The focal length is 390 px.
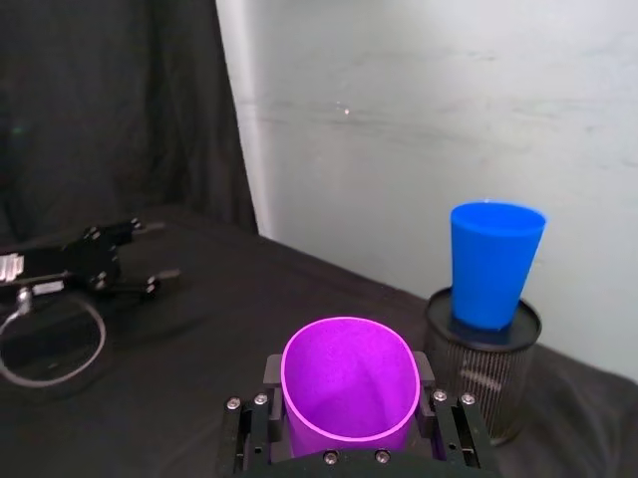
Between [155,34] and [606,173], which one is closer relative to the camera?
[606,173]

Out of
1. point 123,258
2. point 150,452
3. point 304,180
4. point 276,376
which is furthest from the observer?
point 304,180

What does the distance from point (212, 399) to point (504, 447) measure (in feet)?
0.820

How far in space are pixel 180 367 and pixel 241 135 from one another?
2.586ft

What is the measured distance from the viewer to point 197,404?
1.168ft

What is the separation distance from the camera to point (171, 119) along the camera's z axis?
35.27 inches

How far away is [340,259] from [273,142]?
35.1 centimetres

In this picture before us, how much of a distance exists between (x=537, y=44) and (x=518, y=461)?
556 mm

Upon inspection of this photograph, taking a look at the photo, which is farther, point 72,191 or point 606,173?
point 72,191

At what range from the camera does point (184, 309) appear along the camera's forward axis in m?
0.498

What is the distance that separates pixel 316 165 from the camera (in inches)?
37.50

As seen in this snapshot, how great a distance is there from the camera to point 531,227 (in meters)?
0.279

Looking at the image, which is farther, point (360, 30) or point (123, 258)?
point (360, 30)

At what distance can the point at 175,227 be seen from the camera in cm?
76.0

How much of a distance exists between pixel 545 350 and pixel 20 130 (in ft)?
2.960

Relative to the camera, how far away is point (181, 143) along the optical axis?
93.4 cm

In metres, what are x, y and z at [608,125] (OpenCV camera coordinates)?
(0.406, -0.159, 0.543)

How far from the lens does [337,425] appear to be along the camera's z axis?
0.177m

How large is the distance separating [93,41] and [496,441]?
0.904m

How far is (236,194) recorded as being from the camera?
103.7cm

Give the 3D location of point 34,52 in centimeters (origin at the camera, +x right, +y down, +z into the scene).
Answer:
(-51.1, -33.8, 70.0)

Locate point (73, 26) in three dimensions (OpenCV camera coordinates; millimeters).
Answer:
(-456, -398, 724)

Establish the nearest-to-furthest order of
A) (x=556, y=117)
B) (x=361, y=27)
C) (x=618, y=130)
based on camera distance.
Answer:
(x=618, y=130) < (x=556, y=117) < (x=361, y=27)
